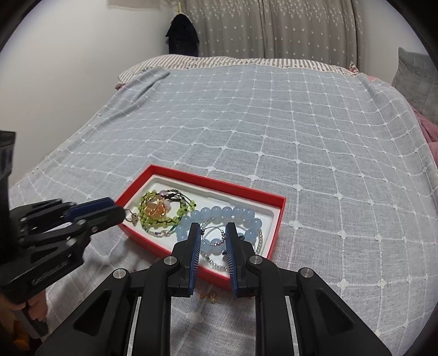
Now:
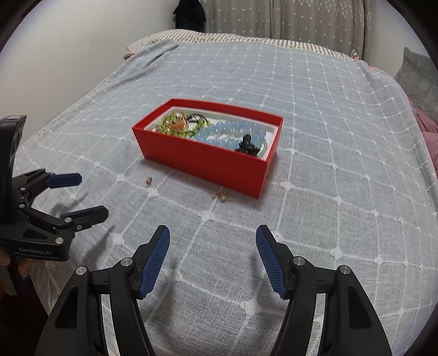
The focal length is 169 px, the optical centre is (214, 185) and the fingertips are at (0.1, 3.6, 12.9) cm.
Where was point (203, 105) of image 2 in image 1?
[187, 177]
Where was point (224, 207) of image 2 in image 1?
[214, 308]
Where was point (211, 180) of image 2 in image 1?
[199, 278]
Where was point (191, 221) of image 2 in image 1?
[179, 323]
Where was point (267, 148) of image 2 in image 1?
[263, 242]
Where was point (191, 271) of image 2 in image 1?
out of view
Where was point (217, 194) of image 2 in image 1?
[206, 295]
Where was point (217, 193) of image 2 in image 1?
[206, 294]
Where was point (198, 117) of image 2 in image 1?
[181, 197]
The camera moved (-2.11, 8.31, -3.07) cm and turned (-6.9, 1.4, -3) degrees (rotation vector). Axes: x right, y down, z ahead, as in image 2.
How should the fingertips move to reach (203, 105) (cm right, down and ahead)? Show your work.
In image 1: (187, 177)
Lens distortion: too large to triangulate
Estimated depth ≈ 23.0 cm
Right of the camera ≈ -1.6 cm
Down from the camera ≈ -12.0 cm
Offset = (right, down, depth) - fingertips = (-1.6, -12.0, 23.0) - (0.1, 3.6, 12.9) = (-1.7, -15.6, 10.1) cm
Is that point where the fingertips would close? no
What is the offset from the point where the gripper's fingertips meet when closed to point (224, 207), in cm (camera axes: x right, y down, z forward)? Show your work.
In image 1: (214, 308)
Lens distortion: too large to triangulate
Estimated depth ≈ 17.8 cm
Right of the camera = (x - centre x) * depth / focal length = (224 - 214) * 17.8 / 169 = 1.1 cm
Down from the camera = (y - centre y) * depth / focal length = (207 - 185) * 17.8 / 169 = 2.3 cm
Offset = (right, down, depth) - fingertips = (1.1, 2.3, 17.8) - (0.1, 3.6, 12.9) = (1.0, -1.3, 4.9) cm
Is that point where the fingertips would close? no
